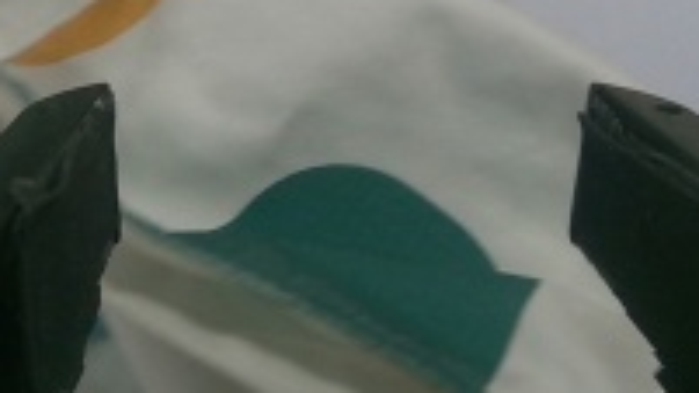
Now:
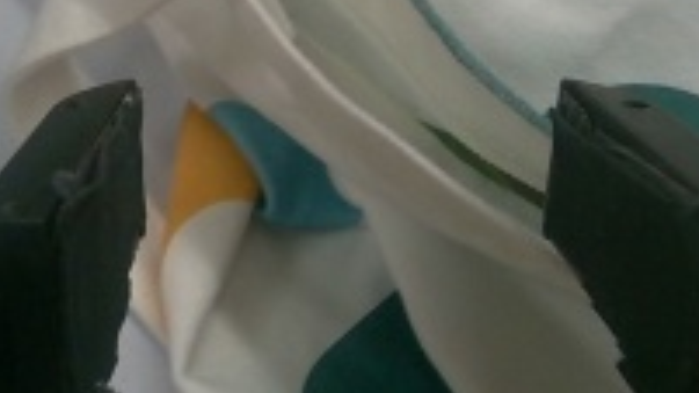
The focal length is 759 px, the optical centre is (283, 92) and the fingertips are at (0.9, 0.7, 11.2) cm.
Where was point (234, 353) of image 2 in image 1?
out of view
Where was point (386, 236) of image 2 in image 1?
[130, 347]
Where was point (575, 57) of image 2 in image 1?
[258, 157]
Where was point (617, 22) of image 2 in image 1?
[286, 123]
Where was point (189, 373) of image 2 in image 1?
out of view
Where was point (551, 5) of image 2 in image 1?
[233, 118]
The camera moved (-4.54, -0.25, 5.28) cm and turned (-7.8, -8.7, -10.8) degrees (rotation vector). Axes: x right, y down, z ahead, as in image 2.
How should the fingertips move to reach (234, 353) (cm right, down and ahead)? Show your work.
Same point in image 1: out of view, so can't triangulate
Estimated depth ~ 19.1 cm
Right of the camera = (x - centre x) * depth / focal length = (234 - 283) * 19.1 / 759 = -1.2 cm
Down from the camera = (y - centre y) * depth / focal length = (353 - 92) * 19.1 / 759 = 6.6 cm
From the fingertips = (right, down, depth) - fingertips = (-1.2, 6.6, 19.1) - (0.9, 0.7, 11.2) = (-2.1, 5.9, 7.9) cm
If I closed now, would that point be between the fingertips? no
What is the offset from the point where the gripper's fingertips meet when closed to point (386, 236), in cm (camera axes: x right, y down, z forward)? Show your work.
Same point in image 1: (130, 347)
Lens distortion: small
Corrected for the turn = (130, 347) rotated by (7.8, 8.7, 10.8) degrees = (217, 212)
Parallax in x = 217 - 386 = -169 px
Pixels from centre = 217 - 283 = -66 px
Depth = (focal length * move right - pixels from centre * move ahead) / parallax = (759 * (-4.54) - (-66) * 5.28) / (-169) = (-3445.86 - (-348.48)) / (-169) = -3097.38 / (-169) = 18.3 cm
Right of the camera = (x - centre x) * depth / focal length = (386 - 283) * 18.3 / 759 = 2.5 cm
Down from the camera = (y - centre y) * depth / focal length = (236 - 92) * 18.3 / 759 = 3.5 cm
From the fingertips = (right, down, depth) - fingertips = (2.5, 3.5, 18.3) - (0.9, 0.7, 11.2) = (1.6, 2.8, 7.1) cm
If I closed now, would that point be between the fingertips? no
